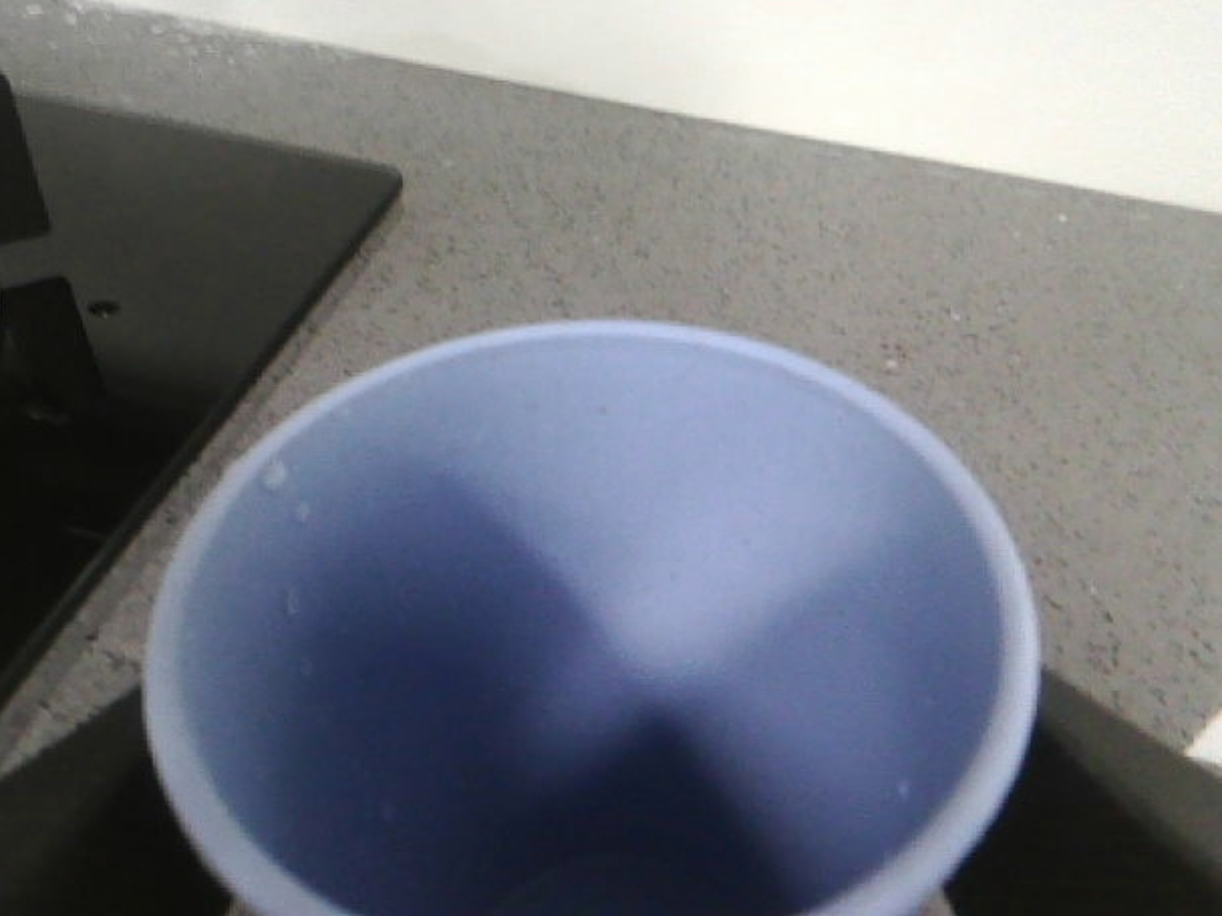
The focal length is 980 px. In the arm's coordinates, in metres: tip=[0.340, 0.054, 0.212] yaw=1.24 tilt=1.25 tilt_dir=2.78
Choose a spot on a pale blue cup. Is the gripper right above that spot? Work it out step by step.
Pale blue cup: at (590, 615)
Going straight down, the gripper lands at: (585, 870)
Gap right in the picture ≈ -0.001 m
Gap up in the picture ≈ 0.012 m
Picture right, in the arm's axes = (cos(yaw), sin(yaw)) = (cos(1.24), sin(1.24)) = (0.325, 0.946)
Picture up, in the arm's axes = (-sin(yaw), cos(yaw)) = (-0.946, 0.325)
Move = gap right × picture right + gap up × picture up = -0.001 × (0.325, 0.946) + 0.012 × (-0.946, 0.325) = (-0.012, 0.003) m
Target = tip + move = (0.340, 0.054) + (-0.012, 0.003) = (0.328, 0.057) m
Distance to move = √((-0.012)² + 0.003²) = 0.012 m
Lined up (within 0.02 m)? 0.012 < 0.02, so yes
